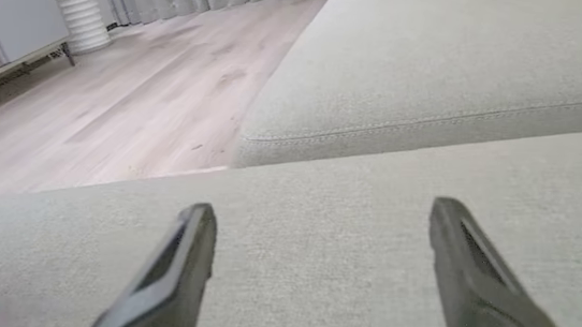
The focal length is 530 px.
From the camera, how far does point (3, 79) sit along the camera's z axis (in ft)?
10.386

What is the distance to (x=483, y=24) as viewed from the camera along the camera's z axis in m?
0.688

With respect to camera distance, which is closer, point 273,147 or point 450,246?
point 450,246

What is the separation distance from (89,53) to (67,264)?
3.283 m

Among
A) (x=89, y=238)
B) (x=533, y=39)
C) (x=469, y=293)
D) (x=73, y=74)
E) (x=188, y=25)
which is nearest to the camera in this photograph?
(x=469, y=293)

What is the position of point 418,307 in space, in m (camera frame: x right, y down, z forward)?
(0.058, 0.066, 0.238)

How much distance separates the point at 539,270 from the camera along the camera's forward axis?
0.790ft

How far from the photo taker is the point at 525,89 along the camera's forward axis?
542 millimetres

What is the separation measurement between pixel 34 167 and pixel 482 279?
1.848 metres

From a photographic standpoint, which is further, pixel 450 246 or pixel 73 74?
pixel 73 74

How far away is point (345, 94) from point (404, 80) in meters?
0.069

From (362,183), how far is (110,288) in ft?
0.576

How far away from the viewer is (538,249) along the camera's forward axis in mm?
256

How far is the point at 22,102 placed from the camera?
2.564 m

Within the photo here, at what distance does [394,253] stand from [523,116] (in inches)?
12.72

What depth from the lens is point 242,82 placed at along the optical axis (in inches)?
81.07

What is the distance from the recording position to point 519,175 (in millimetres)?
328

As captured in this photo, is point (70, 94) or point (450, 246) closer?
point (450, 246)

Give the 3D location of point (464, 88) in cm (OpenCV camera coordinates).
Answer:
(18.7, -8.1, 56.7)

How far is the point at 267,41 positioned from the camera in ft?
8.466

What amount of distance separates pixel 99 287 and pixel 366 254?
0.522 feet

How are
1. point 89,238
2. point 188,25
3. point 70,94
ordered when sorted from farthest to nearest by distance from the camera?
point 188,25, point 70,94, point 89,238

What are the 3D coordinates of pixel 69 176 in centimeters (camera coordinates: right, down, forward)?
(-65.1, 3.9, 159.0)
